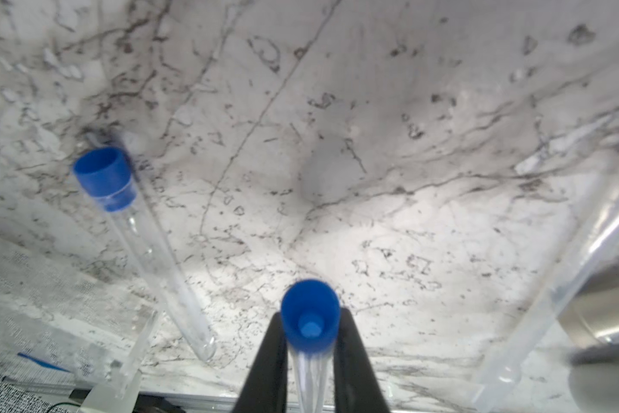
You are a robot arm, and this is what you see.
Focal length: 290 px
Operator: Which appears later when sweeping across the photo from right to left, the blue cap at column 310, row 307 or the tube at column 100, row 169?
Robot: the tube
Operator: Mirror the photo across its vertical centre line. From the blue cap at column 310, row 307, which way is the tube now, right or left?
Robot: right
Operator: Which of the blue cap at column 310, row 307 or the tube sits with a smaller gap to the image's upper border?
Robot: the tube
